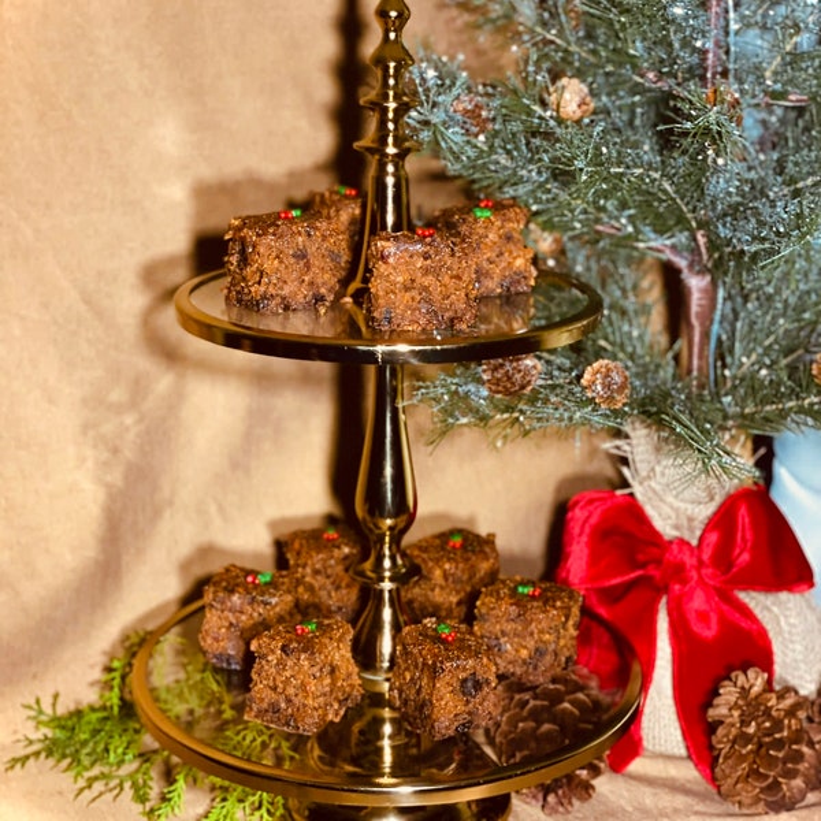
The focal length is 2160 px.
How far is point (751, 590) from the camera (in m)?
1.241
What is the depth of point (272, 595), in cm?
117.9
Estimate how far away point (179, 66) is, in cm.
126.0
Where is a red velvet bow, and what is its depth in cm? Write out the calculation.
Position in the image: (688, 589)
Endpoints: (628, 496), (710, 780)
Size in the image = √((710 - 628)² + (780 - 496)²) = 296 px
Actual size ≈ 17.0 cm
Distance from the camera = focal length · actual size / size in the image = 2160 · 17.0 / 296 = 124.1 cm
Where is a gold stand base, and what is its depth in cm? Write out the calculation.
Position in the image: (407, 814)
Endpoints: (292, 814), (508, 809)
Size in the image = √((508 - 292)² + (814 - 809)²) = 216 px
Actual size ≈ 11.6 cm
Distance from the camera = focal length · actual size / size in the image = 2160 · 11.6 / 216 = 116.0 cm
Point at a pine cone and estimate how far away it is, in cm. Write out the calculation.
Position in the image: (550, 732)
Endpoints: (548, 682), (557, 812)
Size in the image = √((557 - 548)² + (812 - 682)²) = 130 px
Actual size ≈ 7.0 cm
Distance from the camera = focal length · actual size / size in the image = 2160 · 7.0 / 130 = 116.3 cm
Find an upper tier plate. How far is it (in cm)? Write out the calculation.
Position in the image: (371, 345)
Endpoints: (182, 324), (597, 320)
Size in the image = √((597 - 182)² + (324 - 320)²) = 415 px
Actual size ≈ 20.1 cm
Distance from the camera = focal length · actual size / size in the image = 2160 · 20.1 / 415 = 104.6 cm
